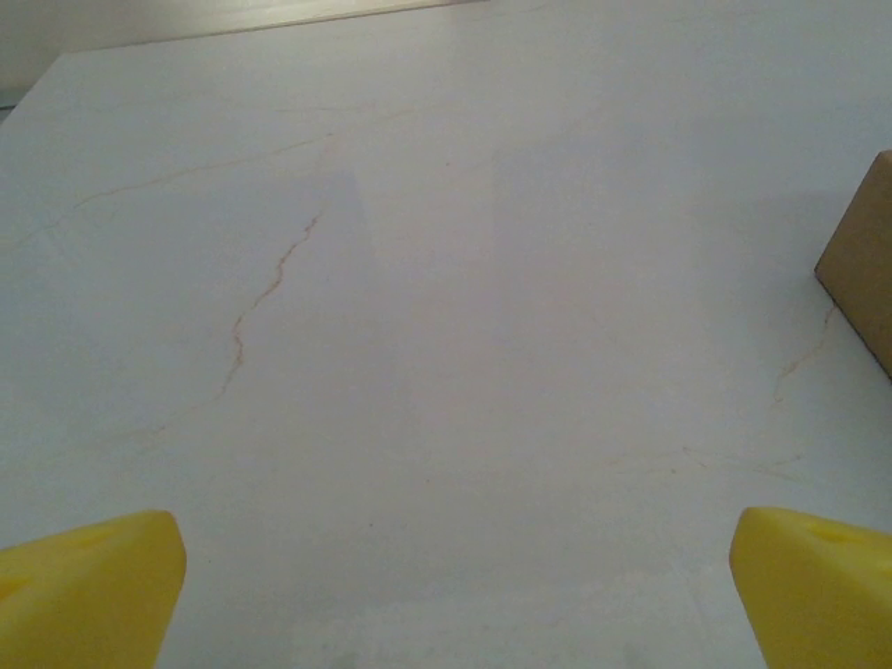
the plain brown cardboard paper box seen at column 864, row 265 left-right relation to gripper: right
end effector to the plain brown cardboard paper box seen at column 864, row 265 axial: 9.7 centimetres
